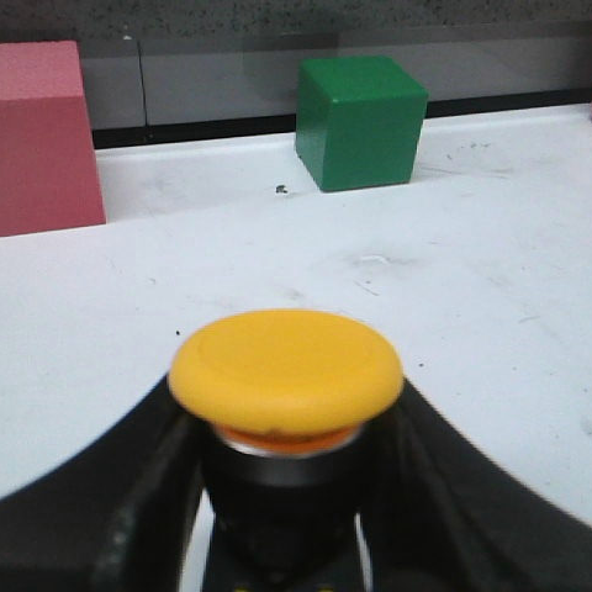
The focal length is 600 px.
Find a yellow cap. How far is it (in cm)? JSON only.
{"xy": [264, 373], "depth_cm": 9.6}
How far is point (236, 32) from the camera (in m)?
0.30
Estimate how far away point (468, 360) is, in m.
0.21
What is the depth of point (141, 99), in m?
0.31
